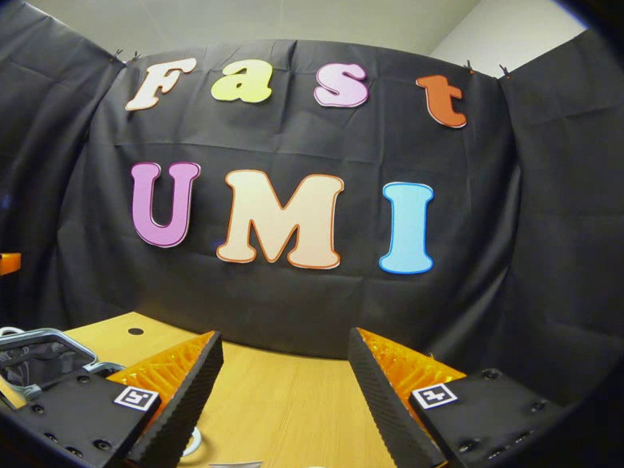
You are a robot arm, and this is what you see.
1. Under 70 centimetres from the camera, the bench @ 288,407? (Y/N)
Y
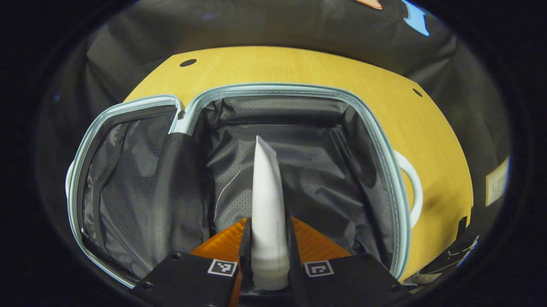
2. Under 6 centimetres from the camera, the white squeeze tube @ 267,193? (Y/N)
N
